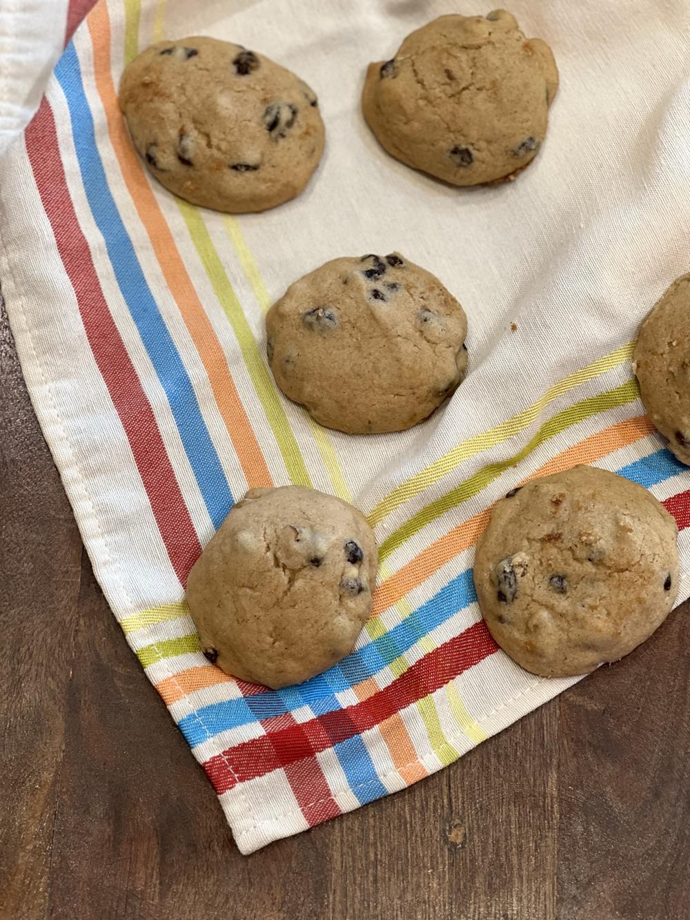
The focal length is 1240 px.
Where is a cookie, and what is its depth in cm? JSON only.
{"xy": [575, 571], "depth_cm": 37.4}
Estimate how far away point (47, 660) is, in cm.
39.1
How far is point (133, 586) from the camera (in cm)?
39.1
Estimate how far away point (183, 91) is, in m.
0.40
